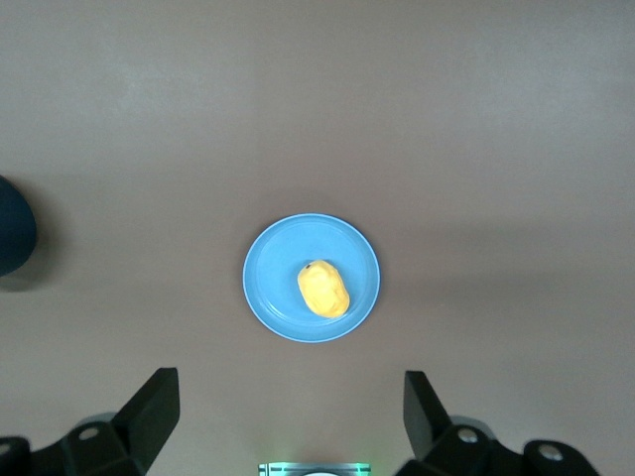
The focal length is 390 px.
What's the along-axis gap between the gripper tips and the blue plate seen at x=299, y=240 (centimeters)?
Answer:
39.5 centimeters
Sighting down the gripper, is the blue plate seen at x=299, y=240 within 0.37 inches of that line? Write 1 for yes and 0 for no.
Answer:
0
